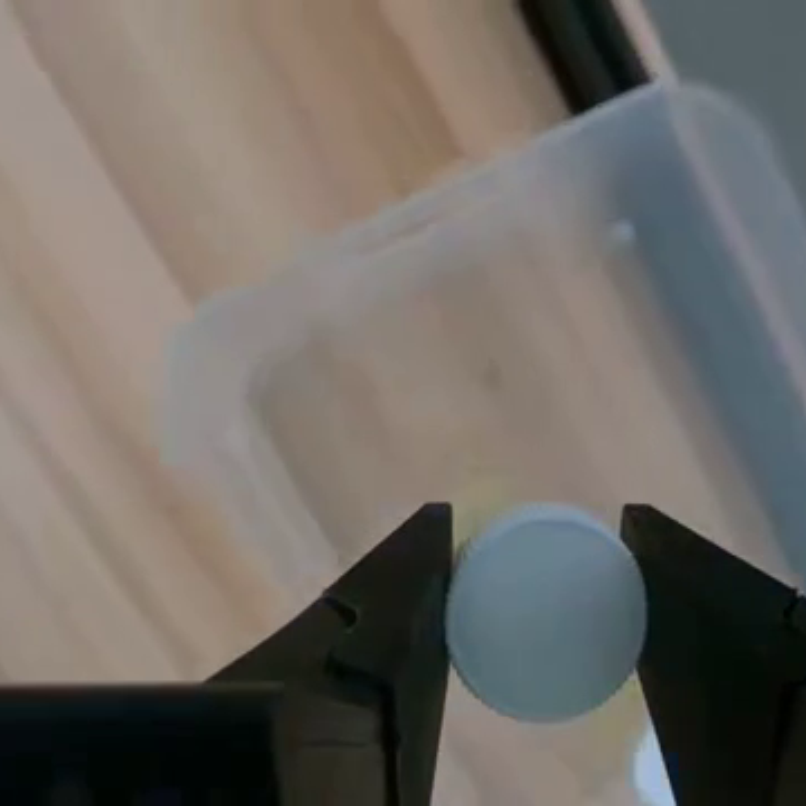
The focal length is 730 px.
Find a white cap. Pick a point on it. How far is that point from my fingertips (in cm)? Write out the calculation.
Where the fingertips would meet: pixel (547, 529), depth: about 10.9 cm
White cap: pixel (549, 589), depth: about 9.0 cm
Forward = object depth - fingertip depth = 9.0 - 10.9 = -1.9 cm
Right of the fingertips: about -0.2 cm
Down from the fingertips: about 0.4 cm
Total distance = sqrt(forward^2 + right^2 + down^2) = sqrt((-1.9)^2 + (-0.2)^2 + 0.4^2) = 2.0 cm
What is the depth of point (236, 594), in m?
0.213
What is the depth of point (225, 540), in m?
0.212
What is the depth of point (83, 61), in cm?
20.1
